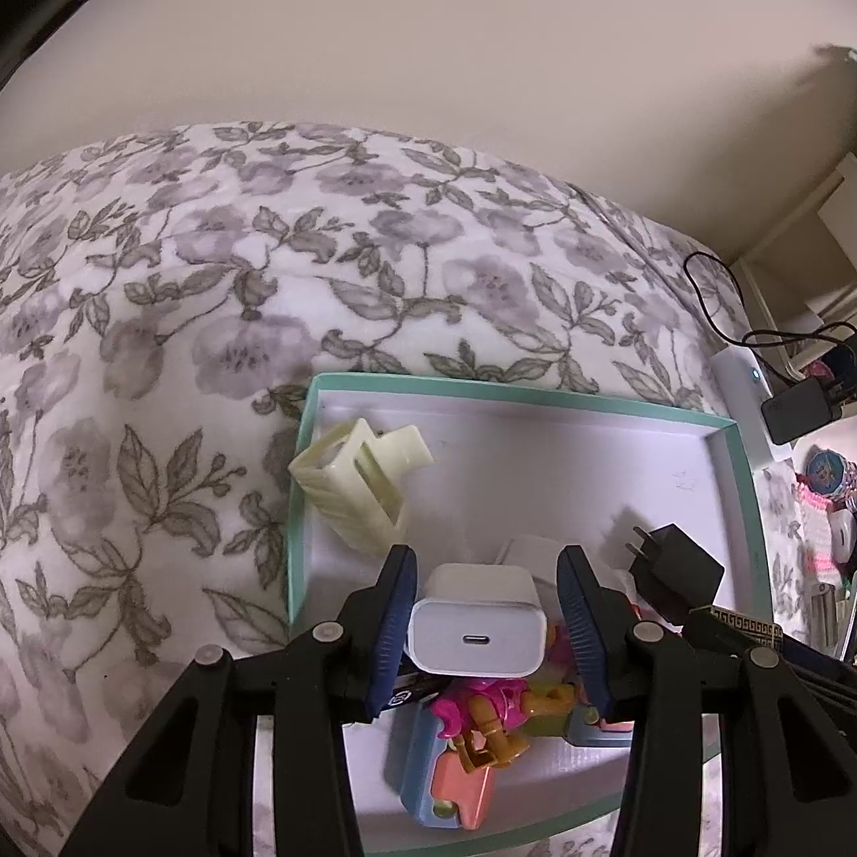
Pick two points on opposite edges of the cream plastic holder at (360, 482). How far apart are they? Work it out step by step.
Actual size: about 5.4 cm
Opposite edges: (325, 520), (422, 438)
Size in the image = sqrt((422 - 325)^2 + (520 - 438)^2) = 127 px
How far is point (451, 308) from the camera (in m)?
0.248
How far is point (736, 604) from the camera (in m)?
0.247
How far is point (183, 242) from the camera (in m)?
0.190
